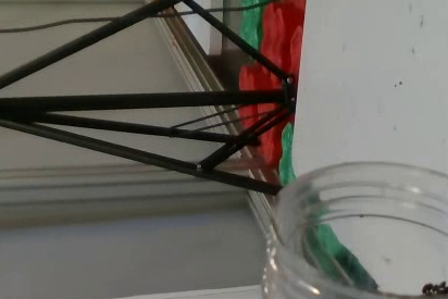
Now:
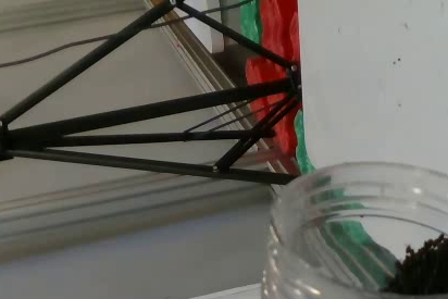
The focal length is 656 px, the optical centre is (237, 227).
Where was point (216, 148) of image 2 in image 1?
[200, 148]
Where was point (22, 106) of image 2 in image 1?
[13, 74]
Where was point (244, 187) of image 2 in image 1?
[223, 191]
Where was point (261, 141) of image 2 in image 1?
[245, 149]
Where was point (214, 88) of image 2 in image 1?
[205, 89]
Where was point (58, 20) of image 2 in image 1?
[55, 0]
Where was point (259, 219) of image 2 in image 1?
[234, 224]
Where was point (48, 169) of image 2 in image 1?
[26, 145]
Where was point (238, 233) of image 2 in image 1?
[211, 235]
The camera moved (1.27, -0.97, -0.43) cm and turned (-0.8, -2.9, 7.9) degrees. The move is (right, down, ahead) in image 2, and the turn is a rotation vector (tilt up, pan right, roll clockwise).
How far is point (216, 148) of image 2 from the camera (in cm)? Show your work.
In image 1: (200, 148)
Lens distortion: small
Corrected for the turn = (200, 148) rotated by (0.8, 2.9, -7.9) degrees = (222, 142)
Parallax in x = 222 - 216 = 6 px, too small to triangulate
Estimated depth ≈ 138.5 cm
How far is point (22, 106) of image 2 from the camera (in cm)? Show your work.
In image 1: (13, 74)
Lens distortion: small
Corrected for the turn = (13, 74) rotated by (0.8, 2.9, -7.9) degrees = (30, 97)
Parallax in y = 97 - 106 = -9 px, too small to triangulate
Estimated depth ≈ 90.7 cm
